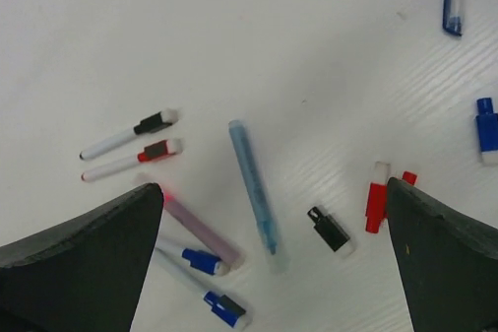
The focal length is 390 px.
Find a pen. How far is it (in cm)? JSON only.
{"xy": [266, 223], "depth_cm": 29.3}
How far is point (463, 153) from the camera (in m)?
0.248
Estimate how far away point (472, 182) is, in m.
0.245
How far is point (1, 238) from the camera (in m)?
0.406
